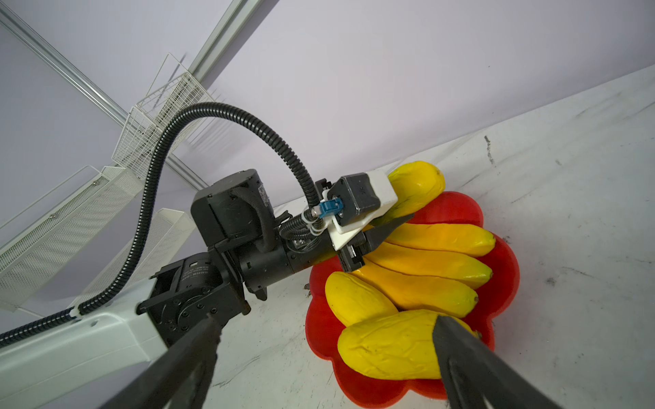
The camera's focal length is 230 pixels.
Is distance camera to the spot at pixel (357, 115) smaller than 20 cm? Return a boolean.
false

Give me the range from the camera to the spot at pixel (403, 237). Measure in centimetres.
31.3 cm

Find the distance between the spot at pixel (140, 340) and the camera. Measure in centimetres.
20.9 cm

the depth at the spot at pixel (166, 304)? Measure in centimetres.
20.9 cm

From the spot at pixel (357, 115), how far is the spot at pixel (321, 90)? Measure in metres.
0.089 m

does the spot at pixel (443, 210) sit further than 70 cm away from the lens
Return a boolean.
false

